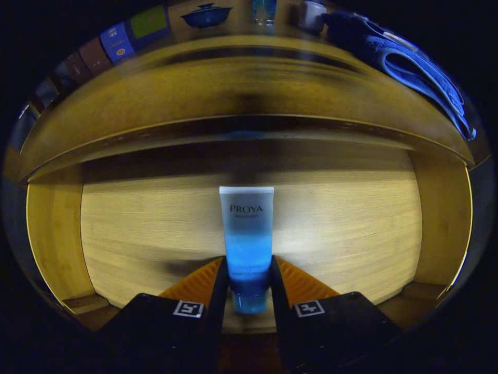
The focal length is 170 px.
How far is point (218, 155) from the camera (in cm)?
18.0
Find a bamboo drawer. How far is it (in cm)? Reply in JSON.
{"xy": [355, 228], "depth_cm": 16.5}
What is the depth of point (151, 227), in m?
0.167
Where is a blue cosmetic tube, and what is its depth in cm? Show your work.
Pixel: (247, 234)
Edge pixels: (225, 250), (272, 250)
Size in pixels = 272 − 225 = 47 px
True size ≈ 3.6 cm
Distance = focal length × true size ÷ size in pixels = 170 × 3.6 ÷ 47 = 13.0 cm
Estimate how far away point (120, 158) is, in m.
0.183
